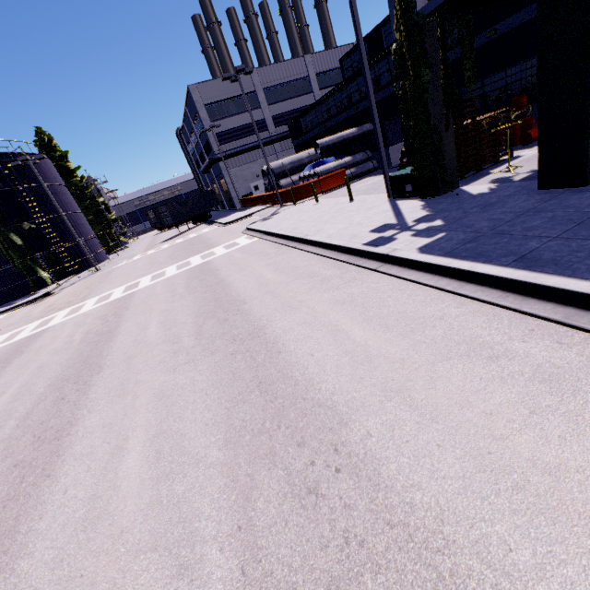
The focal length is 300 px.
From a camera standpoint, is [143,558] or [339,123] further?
[339,123]

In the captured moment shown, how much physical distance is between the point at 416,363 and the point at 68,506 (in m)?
4.68

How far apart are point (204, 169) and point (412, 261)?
4403 centimetres

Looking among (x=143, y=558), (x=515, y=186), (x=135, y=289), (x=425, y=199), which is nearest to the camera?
(x=143, y=558)

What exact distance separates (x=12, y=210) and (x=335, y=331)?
35.2 metres

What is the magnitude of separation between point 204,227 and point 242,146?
1249 centimetres

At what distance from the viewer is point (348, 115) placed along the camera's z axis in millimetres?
26969

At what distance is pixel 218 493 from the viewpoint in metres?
3.11

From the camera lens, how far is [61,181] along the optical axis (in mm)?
33469

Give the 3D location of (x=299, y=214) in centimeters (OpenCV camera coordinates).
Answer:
(24, -470, 1720)

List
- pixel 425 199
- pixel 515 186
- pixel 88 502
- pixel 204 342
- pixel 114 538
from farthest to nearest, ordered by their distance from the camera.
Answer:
1. pixel 425 199
2. pixel 515 186
3. pixel 204 342
4. pixel 88 502
5. pixel 114 538

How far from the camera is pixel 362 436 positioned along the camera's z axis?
3.16m

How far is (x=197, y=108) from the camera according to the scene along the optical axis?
3606 centimetres

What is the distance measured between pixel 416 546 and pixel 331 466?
3.14 feet

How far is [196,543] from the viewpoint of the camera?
2729 mm

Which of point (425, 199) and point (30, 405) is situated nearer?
point (30, 405)

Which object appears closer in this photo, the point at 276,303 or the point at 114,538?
the point at 114,538

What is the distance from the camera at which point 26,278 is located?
2753 cm

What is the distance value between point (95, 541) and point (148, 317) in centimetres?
724

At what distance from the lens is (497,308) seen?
170 inches

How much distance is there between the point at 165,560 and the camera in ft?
8.82

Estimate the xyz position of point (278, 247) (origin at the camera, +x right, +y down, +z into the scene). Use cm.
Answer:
(-68, -201, 1246)

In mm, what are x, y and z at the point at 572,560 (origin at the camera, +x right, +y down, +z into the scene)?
(1763, 1693, 1878)
